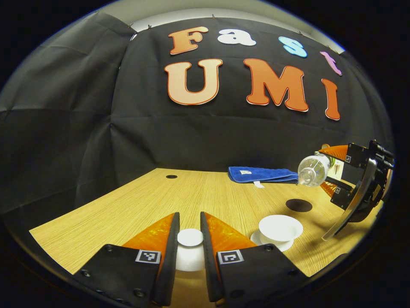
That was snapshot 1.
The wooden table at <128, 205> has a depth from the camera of 0.321 m.
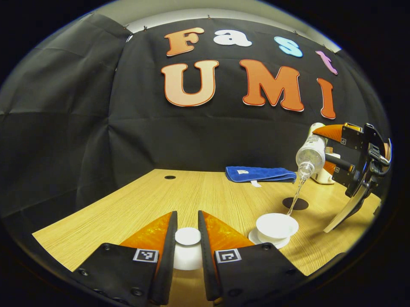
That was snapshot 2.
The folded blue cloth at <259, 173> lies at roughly 0.650 m from the camera.
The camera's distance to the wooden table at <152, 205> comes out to 0.362 m.
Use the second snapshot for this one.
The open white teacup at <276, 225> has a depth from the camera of 0.201 m.
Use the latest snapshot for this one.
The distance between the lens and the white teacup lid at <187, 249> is 0.080 m.
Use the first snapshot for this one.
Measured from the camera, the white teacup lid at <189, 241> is 0.088 m away.
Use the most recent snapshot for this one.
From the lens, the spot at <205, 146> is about 0.726 m away.
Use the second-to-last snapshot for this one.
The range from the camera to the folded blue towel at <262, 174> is 0.630 m.
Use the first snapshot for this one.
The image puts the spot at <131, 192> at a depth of 0.413 m.
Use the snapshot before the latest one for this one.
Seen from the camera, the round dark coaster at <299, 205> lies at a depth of 0.345 m.
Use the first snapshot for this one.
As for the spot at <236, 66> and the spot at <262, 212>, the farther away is the spot at <236, 66>.
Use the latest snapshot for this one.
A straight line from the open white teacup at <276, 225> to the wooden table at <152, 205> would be 0.338 m long.
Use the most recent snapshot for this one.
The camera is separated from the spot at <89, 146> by 0.462 m.
